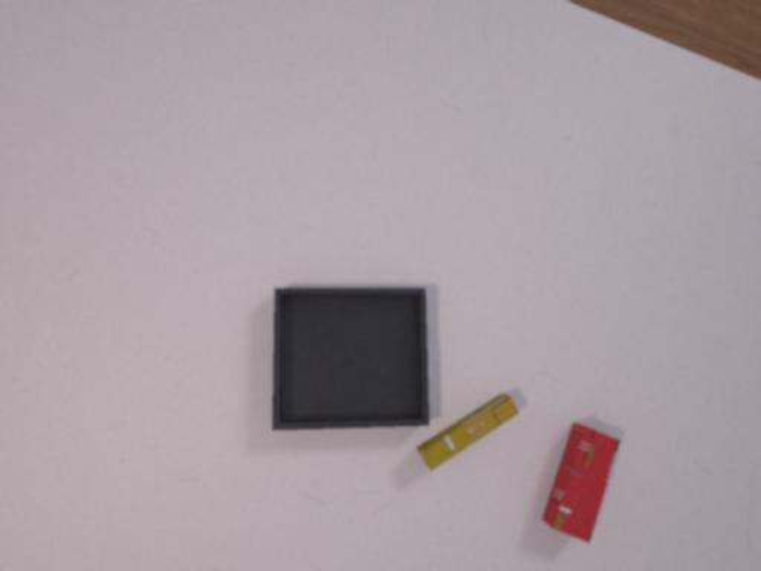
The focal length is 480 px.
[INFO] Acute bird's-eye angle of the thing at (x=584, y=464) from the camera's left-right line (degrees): 68 deg
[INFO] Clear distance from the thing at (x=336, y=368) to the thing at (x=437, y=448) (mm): 10 mm
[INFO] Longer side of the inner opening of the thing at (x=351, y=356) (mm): 83 mm
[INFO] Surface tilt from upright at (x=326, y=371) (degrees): 90 deg
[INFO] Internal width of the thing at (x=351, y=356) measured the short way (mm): 73 mm
